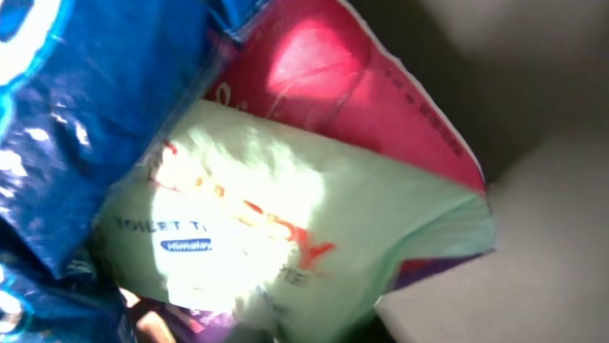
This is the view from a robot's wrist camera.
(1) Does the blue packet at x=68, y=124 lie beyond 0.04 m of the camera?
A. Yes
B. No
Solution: A
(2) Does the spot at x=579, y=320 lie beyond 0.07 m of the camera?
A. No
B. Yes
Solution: B
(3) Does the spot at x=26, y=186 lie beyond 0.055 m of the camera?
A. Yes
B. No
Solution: A
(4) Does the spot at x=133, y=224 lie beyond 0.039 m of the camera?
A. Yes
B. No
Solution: A
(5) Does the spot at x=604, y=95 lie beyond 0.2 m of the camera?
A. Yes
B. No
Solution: B
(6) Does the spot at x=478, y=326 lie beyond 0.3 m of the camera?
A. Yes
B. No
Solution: B
